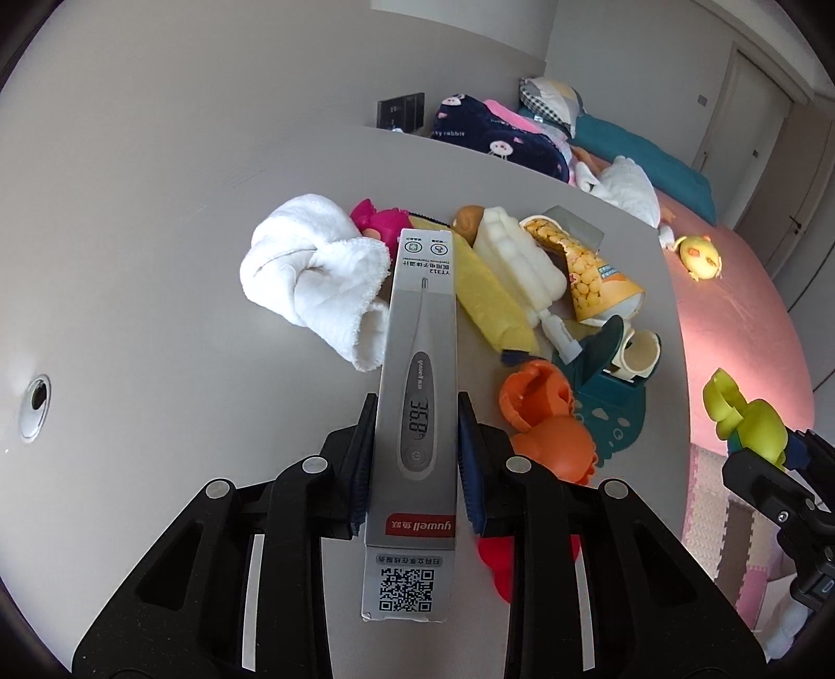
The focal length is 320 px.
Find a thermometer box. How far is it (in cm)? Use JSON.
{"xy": [410, 522], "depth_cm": 8.3}
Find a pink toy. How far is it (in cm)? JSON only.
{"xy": [384, 225], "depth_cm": 20.4}
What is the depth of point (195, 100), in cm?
18.9
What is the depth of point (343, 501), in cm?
6.8
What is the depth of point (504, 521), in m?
0.06
